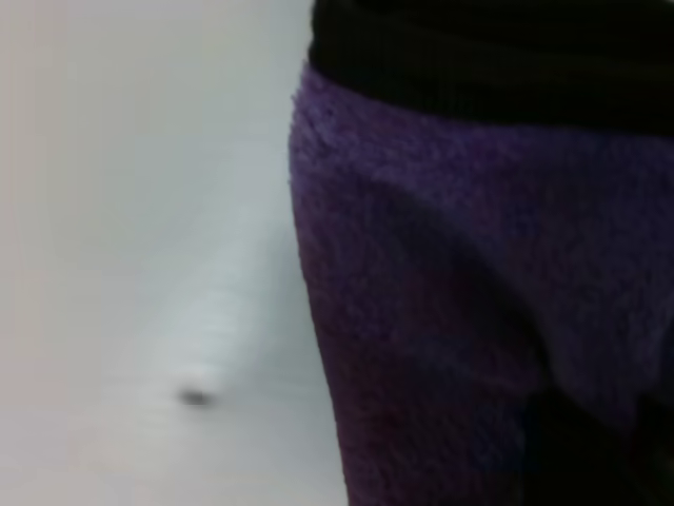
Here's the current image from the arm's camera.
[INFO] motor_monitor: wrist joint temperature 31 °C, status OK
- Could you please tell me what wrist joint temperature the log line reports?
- 31 °C
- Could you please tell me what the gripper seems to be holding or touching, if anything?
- Possibly the fuzzy purple cloth; contact isn't clear
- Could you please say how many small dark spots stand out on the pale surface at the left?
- One
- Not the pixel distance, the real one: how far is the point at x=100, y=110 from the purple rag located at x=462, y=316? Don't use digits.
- Eight centimetres
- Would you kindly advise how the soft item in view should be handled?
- Grip a fold gently and lift slowly
